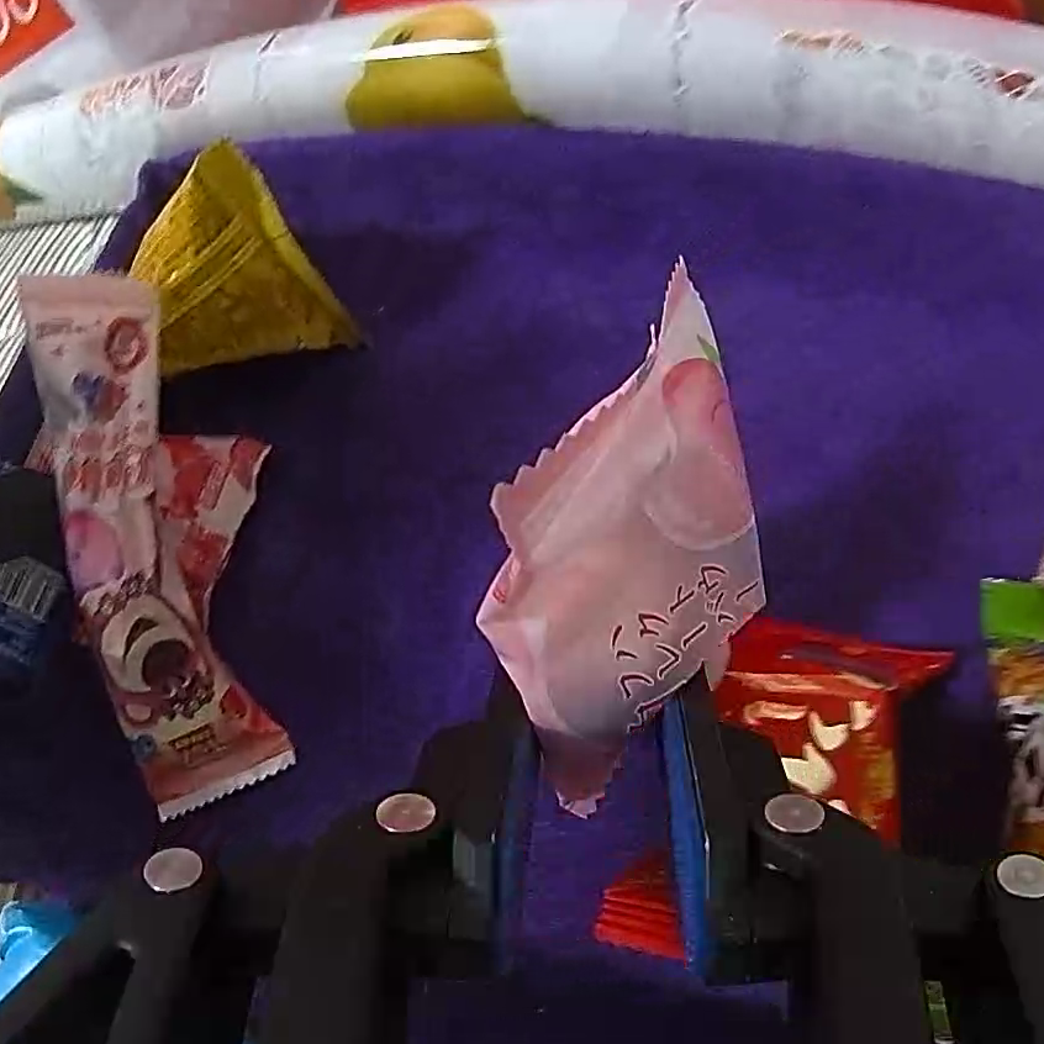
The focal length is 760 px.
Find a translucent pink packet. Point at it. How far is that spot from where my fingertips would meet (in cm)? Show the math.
Where the fingertips would meet: pixel (607, 685), depth ≈ 12.9 cm
Translucent pink packet: pixel (629, 579), depth ≈ 9.5 cm
Forward = object depth - fingertip depth = 9.5 - 12.9 = -3.4 cm
Right of the fingertips ≈ 0.2 cm
Down from the fingertips ≈ -2.4 cm
Total distance = √(forward² + right² + down²) = √((-3.4)² + 0.2² + (-2.4)²) = 4.2 cm
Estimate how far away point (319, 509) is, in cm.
17.8
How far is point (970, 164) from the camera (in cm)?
15.5
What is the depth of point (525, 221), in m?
0.20
